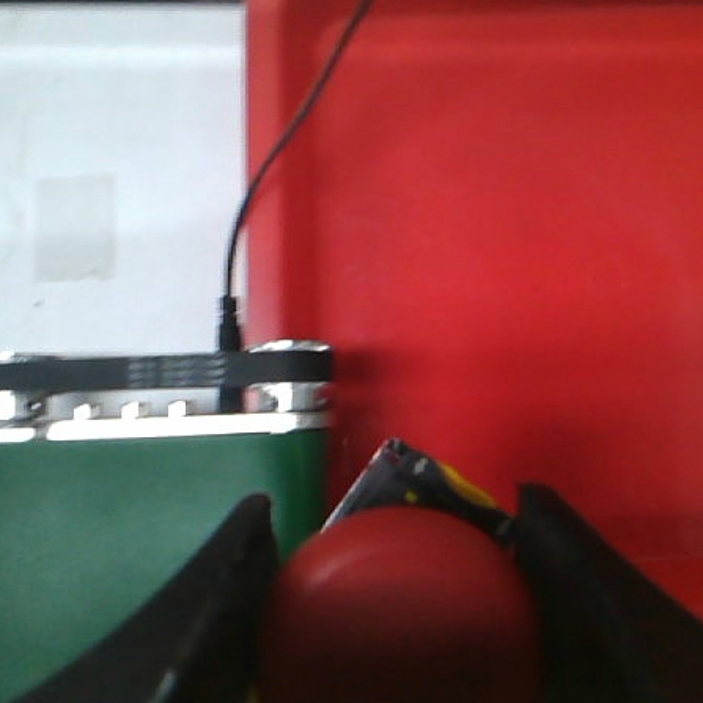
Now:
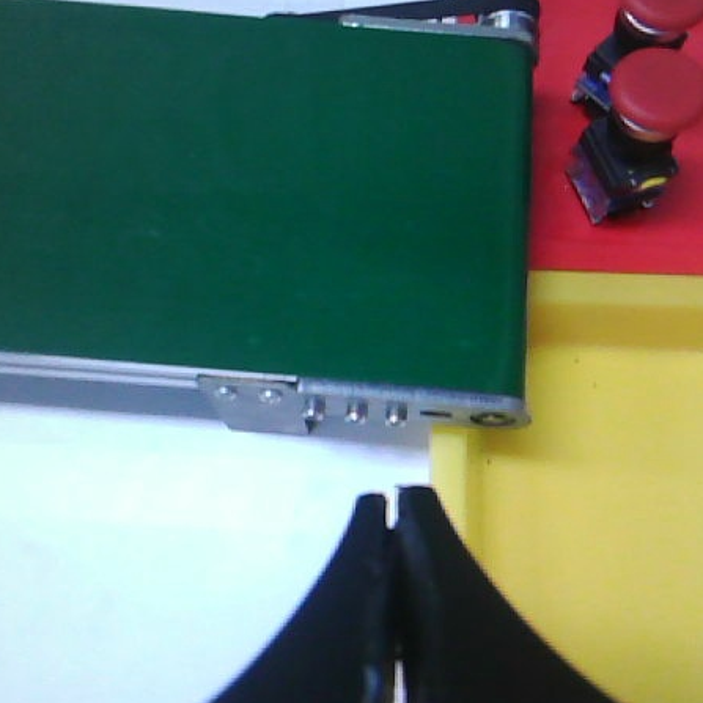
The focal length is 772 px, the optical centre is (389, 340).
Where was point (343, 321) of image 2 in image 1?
out of view
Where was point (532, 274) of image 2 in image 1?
hidden
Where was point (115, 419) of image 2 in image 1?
out of view
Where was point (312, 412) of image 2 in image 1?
out of view
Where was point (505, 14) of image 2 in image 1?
[284, 393]
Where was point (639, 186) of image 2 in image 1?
hidden
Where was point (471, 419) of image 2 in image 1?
out of view
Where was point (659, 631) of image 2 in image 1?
out of view
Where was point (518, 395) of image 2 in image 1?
out of view
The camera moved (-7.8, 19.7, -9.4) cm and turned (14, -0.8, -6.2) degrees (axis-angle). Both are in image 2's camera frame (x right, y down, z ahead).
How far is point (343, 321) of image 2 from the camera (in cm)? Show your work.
Same point in image 1: out of view, so can't triangulate
Depth by eye ≈ 26.6 cm
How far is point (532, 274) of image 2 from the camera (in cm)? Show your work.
Same point in image 1: hidden, so can't triangulate
Depth by eye ≈ 31.8 cm
